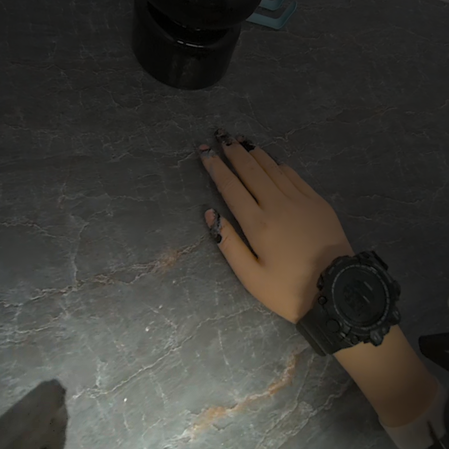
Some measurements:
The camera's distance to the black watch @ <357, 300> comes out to twenty-five centimetres.
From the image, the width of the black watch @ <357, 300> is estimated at seven centimetres.
